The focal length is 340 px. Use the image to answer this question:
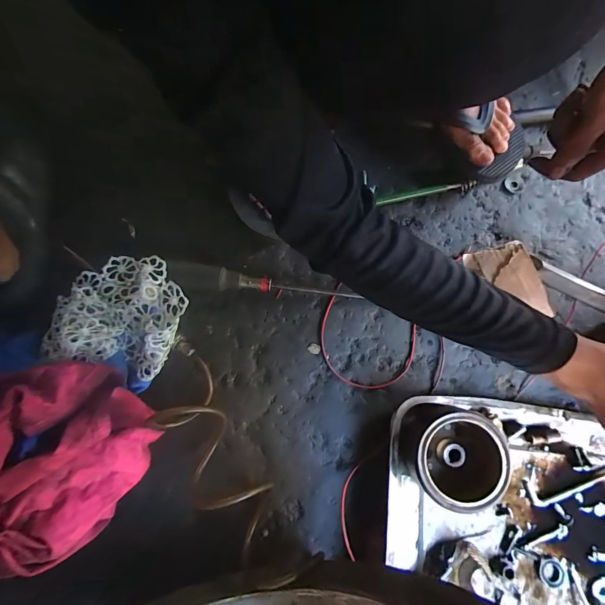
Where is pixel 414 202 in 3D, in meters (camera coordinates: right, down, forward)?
(0.165, -0.147, 0.499)

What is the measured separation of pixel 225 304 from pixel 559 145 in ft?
1.334

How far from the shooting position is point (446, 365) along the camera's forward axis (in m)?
0.456

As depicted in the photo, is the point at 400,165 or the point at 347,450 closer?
the point at 347,450

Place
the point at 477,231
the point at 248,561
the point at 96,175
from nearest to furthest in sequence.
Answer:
the point at 248,561, the point at 477,231, the point at 96,175

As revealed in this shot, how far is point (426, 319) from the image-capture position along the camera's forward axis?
11.21 inches

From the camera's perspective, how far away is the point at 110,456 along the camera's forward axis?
0.372m

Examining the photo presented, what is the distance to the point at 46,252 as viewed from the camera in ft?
1.520

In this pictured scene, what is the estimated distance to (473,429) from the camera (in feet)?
1.397

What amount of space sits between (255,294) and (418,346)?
0.768ft

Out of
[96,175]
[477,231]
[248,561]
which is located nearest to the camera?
[248,561]

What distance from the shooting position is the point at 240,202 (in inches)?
18.51

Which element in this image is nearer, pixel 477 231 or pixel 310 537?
pixel 310 537

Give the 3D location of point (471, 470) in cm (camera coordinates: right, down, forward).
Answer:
(20.4, 20.4, 41.0)

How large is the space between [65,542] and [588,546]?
0.601 meters

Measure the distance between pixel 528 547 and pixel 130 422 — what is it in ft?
1.649

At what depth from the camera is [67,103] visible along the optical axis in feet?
1.810

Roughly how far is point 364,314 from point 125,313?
1.016 ft

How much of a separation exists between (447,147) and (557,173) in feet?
0.659

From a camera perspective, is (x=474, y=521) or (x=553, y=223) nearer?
(x=474, y=521)

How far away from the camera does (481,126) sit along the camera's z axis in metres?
0.453

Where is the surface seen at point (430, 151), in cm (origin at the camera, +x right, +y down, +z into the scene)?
(18.9, -22.2, 49.8)

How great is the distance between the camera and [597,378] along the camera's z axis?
0.849 feet
